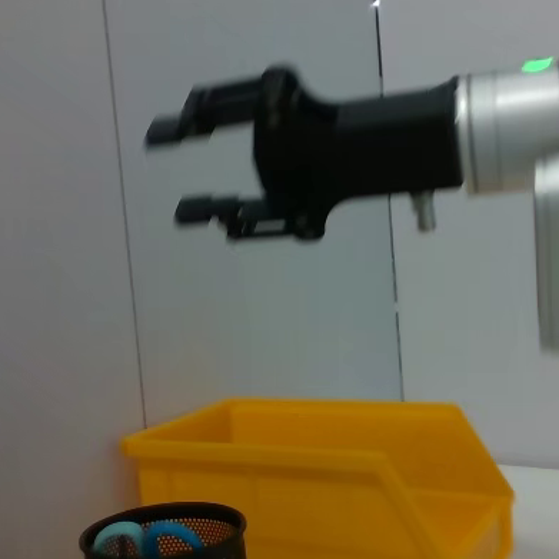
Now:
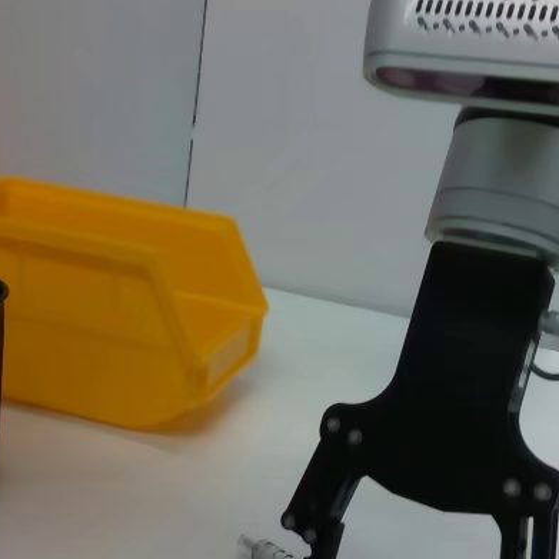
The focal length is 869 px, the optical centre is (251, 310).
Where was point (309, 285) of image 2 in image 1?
[551, 456]
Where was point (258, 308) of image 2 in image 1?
[502, 497]
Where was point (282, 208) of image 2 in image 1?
[504, 378]
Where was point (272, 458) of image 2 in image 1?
out of view
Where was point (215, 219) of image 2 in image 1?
[437, 408]
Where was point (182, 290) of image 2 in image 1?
[416, 488]
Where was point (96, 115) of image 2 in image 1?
[302, 323]
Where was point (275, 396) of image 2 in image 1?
out of view
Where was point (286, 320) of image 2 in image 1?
[535, 500]
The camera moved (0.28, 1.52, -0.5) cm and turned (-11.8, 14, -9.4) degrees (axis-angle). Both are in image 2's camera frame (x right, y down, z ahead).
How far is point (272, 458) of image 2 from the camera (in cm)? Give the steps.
In image 1: out of view, so can't triangulate
Depth by eye ≈ 53.0 cm
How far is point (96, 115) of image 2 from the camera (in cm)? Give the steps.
In image 1: (302, 323)
Lens distortion: small
With the camera's turn undone = (302, 323) rotated by (11.8, -14, 9.4) degrees = (99, 131)
Parallax in y = 131 - 115 = 16 px
Pixels from centre = 131 - 310 = -179 px
Depth = (focal length · move down - pixels from centre · move ahead) / parallax = (869 · 1.52 - (-179) · (-0.5)) / 16 = (1320.88 - 89.5) / 16 = 1231.38 / 16 = 77.0 cm
